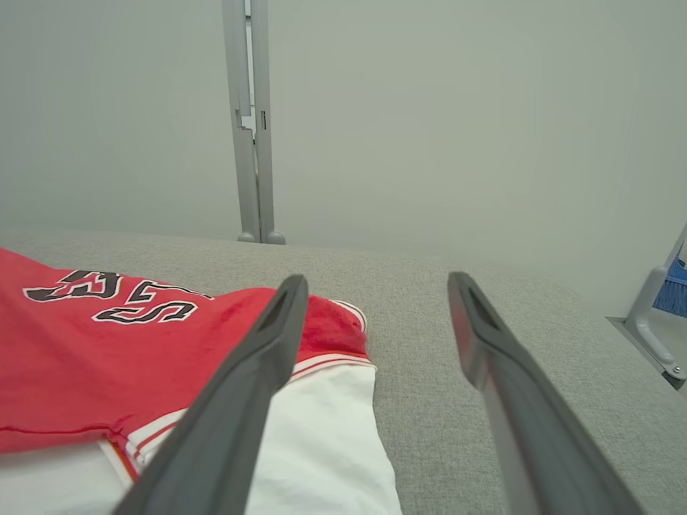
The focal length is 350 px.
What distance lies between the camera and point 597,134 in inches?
27.01

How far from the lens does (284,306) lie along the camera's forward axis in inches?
3.70

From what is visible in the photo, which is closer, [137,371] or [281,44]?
[137,371]

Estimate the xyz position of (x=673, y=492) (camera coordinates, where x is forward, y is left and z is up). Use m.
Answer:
(0.210, -0.218, -0.156)

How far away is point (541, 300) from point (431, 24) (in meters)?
0.525

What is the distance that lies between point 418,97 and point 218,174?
1.456 feet

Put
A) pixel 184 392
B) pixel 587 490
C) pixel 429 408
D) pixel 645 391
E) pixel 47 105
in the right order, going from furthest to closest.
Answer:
pixel 47 105
pixel 645 391
pixel 429 408
pixel 184 392
pixel 587 490

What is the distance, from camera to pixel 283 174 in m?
0.766

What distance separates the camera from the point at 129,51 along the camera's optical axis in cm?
65.9

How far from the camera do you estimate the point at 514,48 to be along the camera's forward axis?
24.69 inches

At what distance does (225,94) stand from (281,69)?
121 millimetres

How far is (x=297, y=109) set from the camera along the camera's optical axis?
0.702 metres

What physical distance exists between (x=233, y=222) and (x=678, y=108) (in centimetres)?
97.0

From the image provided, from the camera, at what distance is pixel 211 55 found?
2.161 ft

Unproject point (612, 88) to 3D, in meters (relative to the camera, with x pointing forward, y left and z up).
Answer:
(0.644, -0.528, 0.333)

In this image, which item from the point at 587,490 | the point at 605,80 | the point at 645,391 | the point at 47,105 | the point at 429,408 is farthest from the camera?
the point at 47,105

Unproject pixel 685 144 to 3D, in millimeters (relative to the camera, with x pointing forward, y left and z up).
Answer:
(679, -725, 242)

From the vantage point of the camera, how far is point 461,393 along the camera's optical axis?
269 mm

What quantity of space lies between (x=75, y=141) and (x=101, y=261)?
19.76 inches

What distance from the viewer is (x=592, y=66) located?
630mm

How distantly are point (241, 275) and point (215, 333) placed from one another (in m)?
0.136

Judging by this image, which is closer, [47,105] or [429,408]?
[429,408]

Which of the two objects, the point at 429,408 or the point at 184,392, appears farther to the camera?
the point at 429,408
